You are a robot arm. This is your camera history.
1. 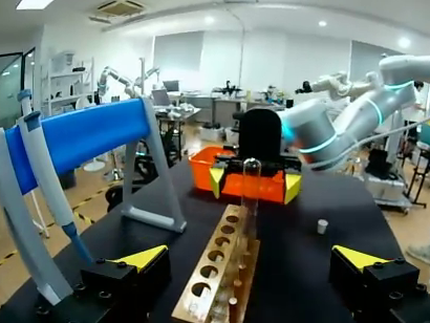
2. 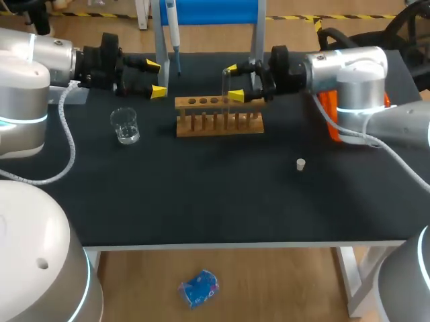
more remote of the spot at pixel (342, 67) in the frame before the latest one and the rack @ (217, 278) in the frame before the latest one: The spot at pixel (342, 67) in the frame before the latest one
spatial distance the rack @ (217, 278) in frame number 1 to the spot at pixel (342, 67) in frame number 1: 5.5 m
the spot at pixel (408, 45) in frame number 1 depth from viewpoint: 2.8 m
